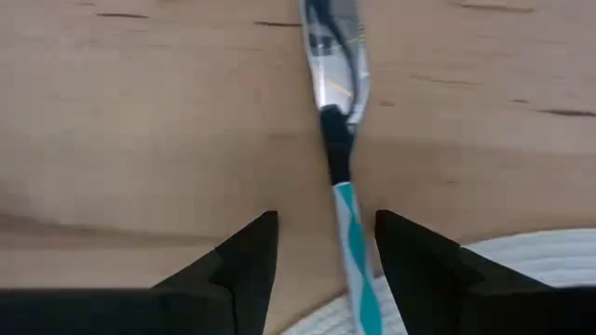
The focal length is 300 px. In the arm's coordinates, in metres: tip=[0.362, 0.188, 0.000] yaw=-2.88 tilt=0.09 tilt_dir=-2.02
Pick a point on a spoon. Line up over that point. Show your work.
Spoon: pixel (340, 148)
Where the gripper would land: (328, 222)
Offset right in the picture: about 0.003 m
Offset up in the picture: about 0.027 m
Picture right, in the arm's axes = (cos(yaw), sin(yaw)) = (cos(-2.88), sin(-2.88)) = (-0.966, -0.259)
Picture up, in the arm's axes = (-sin(yaw), cos(yaw)) = (0.259, -0.966)
Move = offset right * picture right + offset up * picture up = 0.003 * (-0.966, -0.259) + 0.027 * (0.259, -0.966) = (0.004, -0.027) m
Target = tip + move = (0.362, 0.188) + (0.004, -0.027) = (0.366, 0.161) m
Distance to move = sqrt(0.004^2 + (-0.027)^2) = 0.027 m
Lined up already (within 0.02 m)? 0.027 >= 0.02, so no
